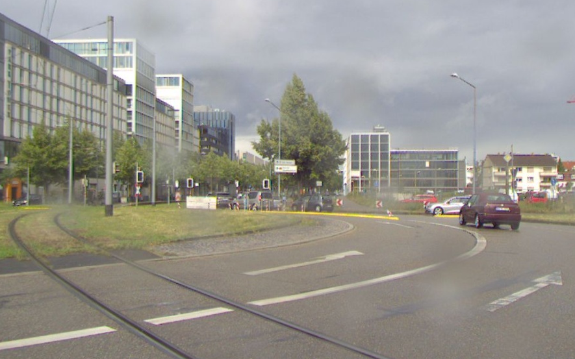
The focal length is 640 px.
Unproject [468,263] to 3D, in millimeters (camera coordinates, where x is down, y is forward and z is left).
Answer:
(1501, 11864, -3350)

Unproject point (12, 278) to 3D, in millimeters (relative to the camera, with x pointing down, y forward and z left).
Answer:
(1413, 9607, 4116)

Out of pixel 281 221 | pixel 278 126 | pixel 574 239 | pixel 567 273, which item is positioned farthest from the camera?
pixel 278 126

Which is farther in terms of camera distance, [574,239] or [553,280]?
[574,239]

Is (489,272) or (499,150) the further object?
(499,150)

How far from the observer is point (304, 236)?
16925mm

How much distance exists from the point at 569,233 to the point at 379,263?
25644 millimetres

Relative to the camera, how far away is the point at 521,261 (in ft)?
40.3

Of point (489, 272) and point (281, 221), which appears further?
point (281, 221)

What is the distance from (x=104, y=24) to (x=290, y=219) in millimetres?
13277

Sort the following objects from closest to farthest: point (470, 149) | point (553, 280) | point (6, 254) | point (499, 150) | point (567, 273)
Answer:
point (553, 280) → point (567, 273) → point (6, 254) → point (499, 150) → point (470, 149)

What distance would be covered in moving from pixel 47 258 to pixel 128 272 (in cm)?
267

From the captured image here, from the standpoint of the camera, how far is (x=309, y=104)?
73236mm

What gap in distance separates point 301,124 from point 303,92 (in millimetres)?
4610

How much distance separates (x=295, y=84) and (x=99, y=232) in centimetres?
5916

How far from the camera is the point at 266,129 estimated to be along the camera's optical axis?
2512 inches

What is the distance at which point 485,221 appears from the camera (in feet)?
80.5

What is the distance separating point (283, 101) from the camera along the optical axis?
7371 centimetres

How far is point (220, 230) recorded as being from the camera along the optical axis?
17128mm

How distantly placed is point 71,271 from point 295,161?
62.2 metres

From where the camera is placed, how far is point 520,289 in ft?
30.0

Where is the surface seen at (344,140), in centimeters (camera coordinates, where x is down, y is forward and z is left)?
(-430, 7348, -658)

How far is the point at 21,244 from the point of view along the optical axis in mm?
14194
